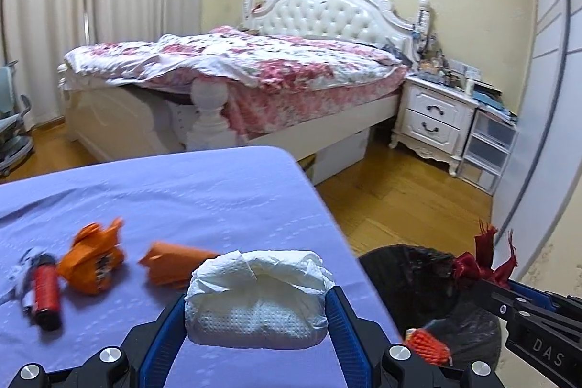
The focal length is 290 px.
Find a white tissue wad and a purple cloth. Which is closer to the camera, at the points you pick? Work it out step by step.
White tissue wad: at (258, 299), depth ≈ 11.1 cm
Purple cloth: at (157, 214), depth ≈ 28.0 cm
Depths: 11.1 < 28.0
Closer: white tissue wad
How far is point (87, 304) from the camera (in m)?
0.194
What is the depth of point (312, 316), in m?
0.110
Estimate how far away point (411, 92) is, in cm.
160.1
